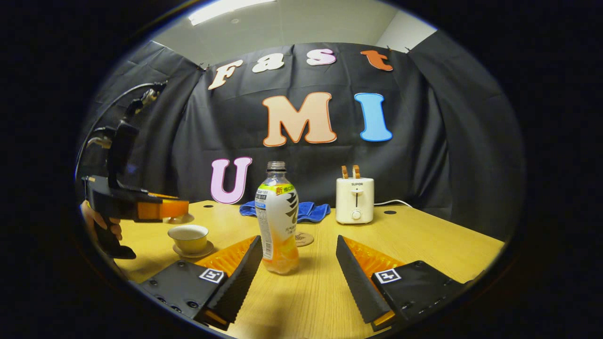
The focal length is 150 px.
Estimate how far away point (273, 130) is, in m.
0.72
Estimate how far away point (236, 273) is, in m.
0.07
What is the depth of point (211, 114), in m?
0.81
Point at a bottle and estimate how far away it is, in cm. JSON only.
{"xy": [277, 200], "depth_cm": 16.8}
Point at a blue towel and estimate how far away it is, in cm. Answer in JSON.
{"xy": [311, 212], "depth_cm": 53.3}
